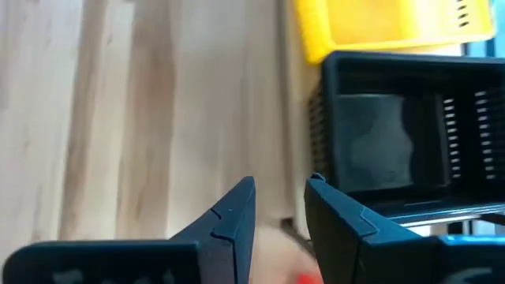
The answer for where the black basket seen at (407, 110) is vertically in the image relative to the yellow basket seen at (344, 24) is down.
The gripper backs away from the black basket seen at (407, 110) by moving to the left.
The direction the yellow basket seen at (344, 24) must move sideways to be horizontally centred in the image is left.
